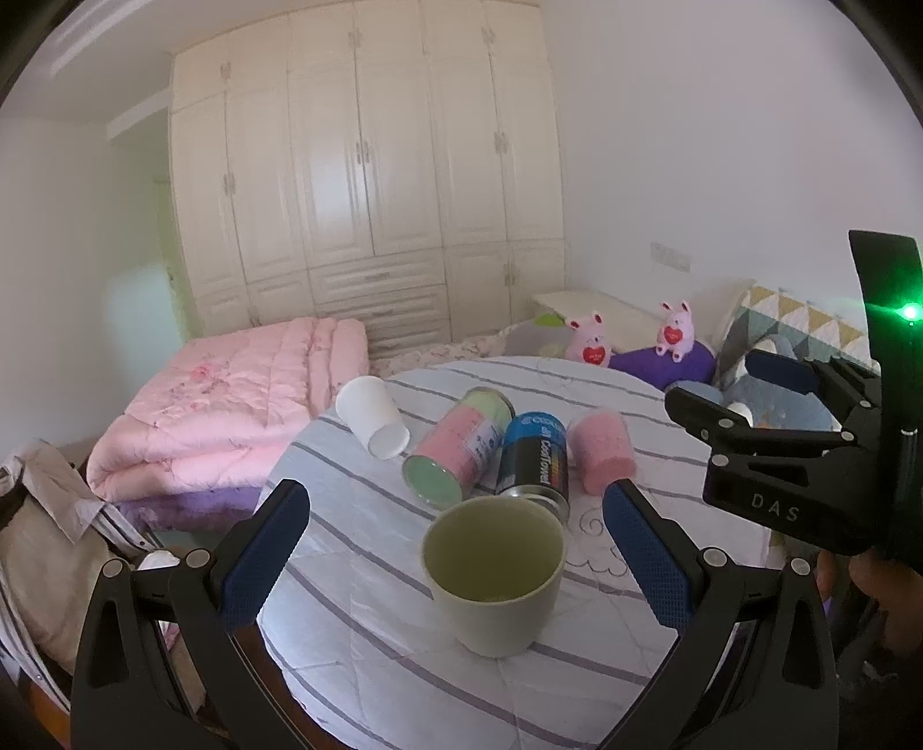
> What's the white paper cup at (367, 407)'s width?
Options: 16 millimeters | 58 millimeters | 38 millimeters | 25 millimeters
58 millimeters
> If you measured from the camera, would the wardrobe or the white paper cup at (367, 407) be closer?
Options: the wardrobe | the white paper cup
the white paper cup
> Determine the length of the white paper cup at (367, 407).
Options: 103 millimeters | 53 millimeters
103 millimeters
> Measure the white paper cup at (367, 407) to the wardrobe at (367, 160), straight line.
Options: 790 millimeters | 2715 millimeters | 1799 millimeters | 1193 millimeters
1799 millimeters
